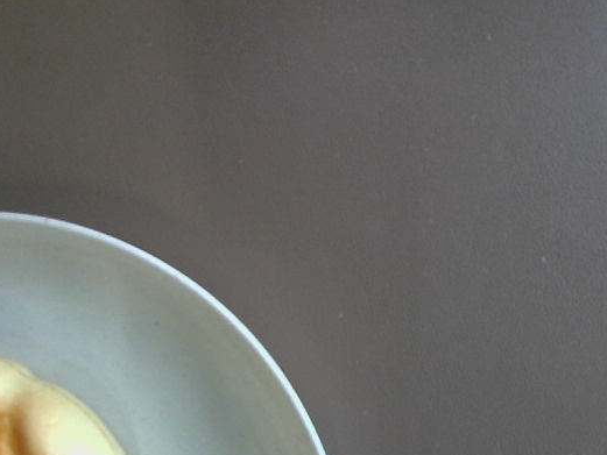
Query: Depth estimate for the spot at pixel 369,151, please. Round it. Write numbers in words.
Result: Seventeen centimetres.
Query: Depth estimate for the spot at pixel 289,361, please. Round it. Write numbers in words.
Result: Eighteen centimetres.
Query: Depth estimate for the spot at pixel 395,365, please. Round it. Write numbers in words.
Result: Seventeen centimetres.
